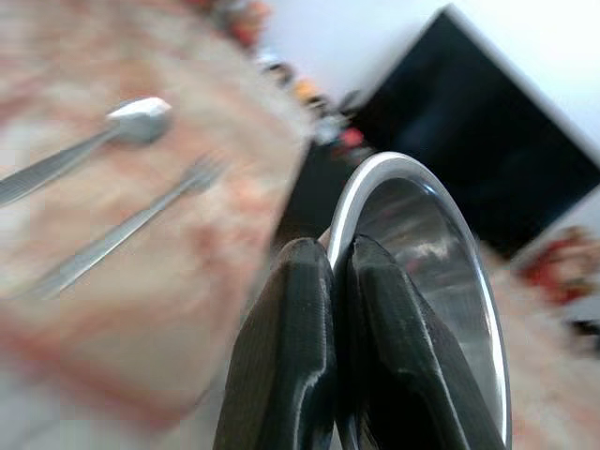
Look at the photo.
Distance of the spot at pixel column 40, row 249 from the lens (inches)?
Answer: 7.4 inches
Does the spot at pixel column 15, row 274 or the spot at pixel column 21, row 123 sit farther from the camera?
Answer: the spot at pixel column 21, row 123
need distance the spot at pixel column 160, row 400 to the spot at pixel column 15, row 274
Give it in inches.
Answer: 3.5 inches
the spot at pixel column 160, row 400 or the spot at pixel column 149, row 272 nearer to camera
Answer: the spot at pixel column 160, row 400
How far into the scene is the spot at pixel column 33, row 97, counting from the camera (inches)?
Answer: 11.0 inches
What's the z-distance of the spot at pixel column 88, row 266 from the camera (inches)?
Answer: 7.9 inches
